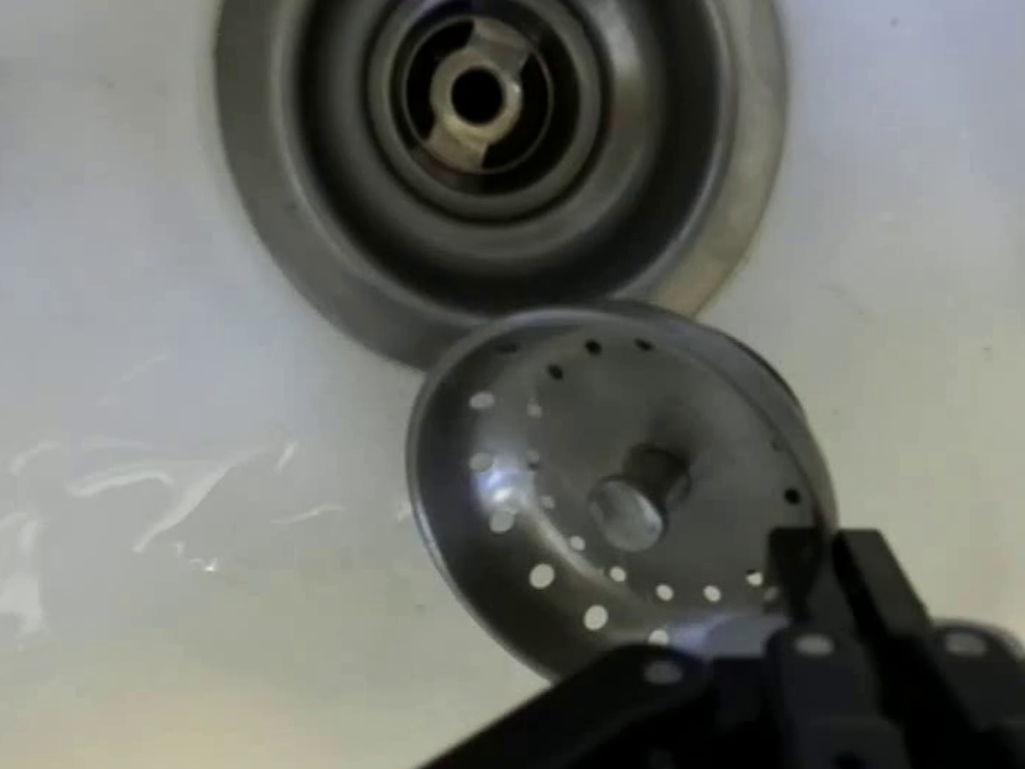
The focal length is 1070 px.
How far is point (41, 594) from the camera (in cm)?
21.7
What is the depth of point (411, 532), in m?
0.233
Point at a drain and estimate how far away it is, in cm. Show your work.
Position in the image: (500, 125)
Edge pixels: (230, 165), (776, 165)
Span in the image = 776 - 230 = 546 px
True span ~ 10.9 cm
Distance from the camera = focal length * true span / span in the image = 1070 * 10.9 / 546 = 21.4 cm
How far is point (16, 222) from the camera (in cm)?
19.1
